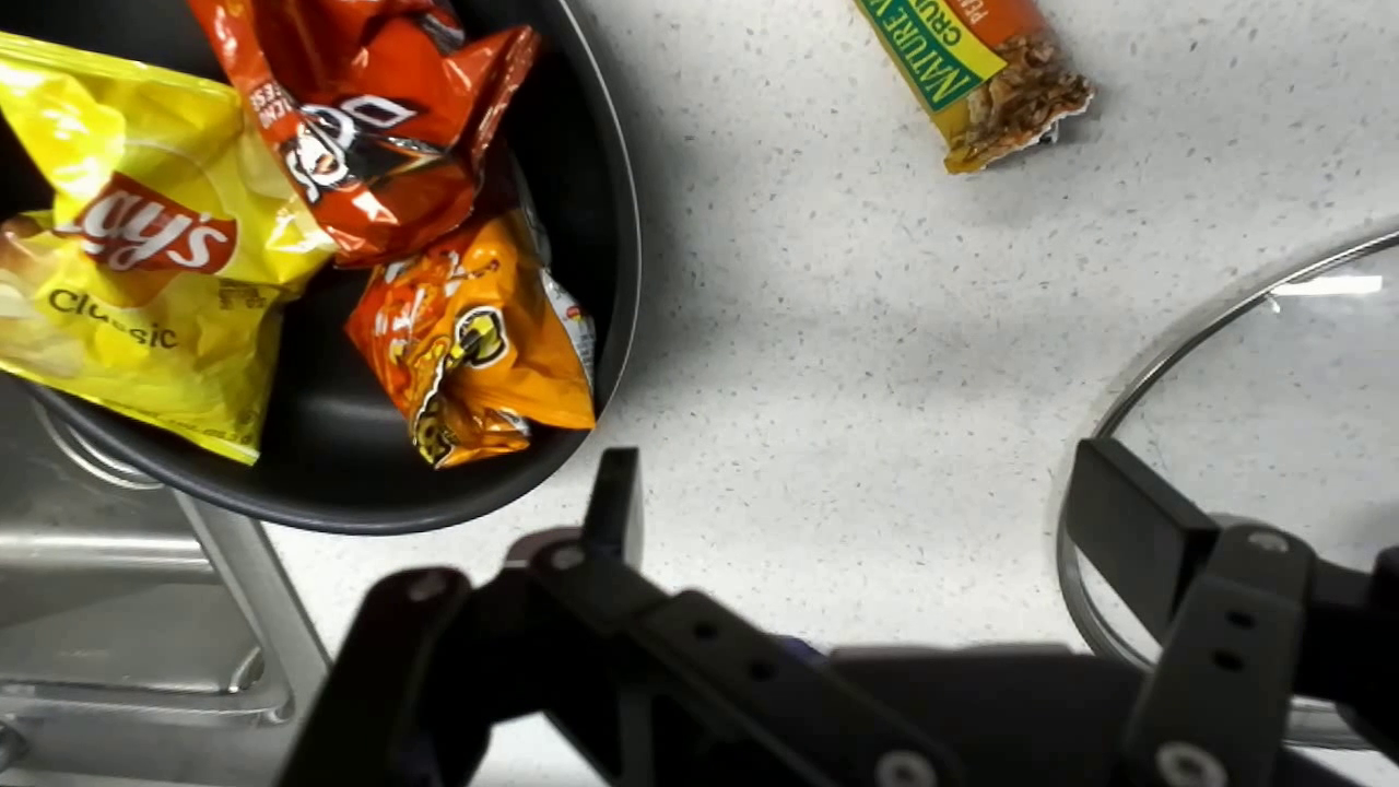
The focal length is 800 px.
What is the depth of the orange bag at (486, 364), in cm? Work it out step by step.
Actual size ~ 8.0 cm
Edge pixels: (432, 247), (525, 447)
Size in pixels = sqrt((525 - 432)**2 + (447 - 247)**2) = 221 px
Depth = focal length * actual size / size in pixels = 800 * 8.0 / 221 = 29.0 cm
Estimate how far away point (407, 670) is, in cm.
9.3
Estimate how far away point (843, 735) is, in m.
0.075
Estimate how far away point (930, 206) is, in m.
0.293
